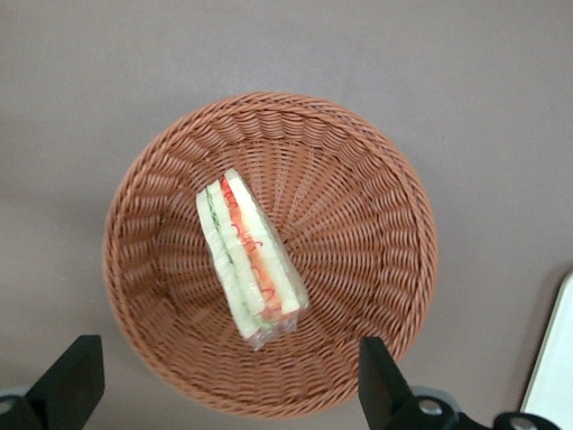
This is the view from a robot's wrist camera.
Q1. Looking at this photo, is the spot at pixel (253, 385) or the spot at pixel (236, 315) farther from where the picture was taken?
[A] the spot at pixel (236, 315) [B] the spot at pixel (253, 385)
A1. [B] the spot at pixel (253, 385)

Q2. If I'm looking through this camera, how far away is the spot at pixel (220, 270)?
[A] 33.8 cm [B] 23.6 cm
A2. [A] 33.8 cm

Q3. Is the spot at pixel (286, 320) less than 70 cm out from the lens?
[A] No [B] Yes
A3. [B] Yes

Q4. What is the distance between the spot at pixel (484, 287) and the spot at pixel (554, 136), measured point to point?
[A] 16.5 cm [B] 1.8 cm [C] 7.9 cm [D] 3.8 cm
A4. [A] 16.5 cm

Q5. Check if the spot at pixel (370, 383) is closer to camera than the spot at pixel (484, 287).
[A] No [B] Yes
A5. [B] Yes

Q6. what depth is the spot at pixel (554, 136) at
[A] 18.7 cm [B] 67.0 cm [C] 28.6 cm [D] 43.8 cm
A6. [D] 43.8 cm

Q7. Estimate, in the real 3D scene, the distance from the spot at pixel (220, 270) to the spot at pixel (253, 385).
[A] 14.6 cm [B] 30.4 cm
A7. [A] 14.6 cm

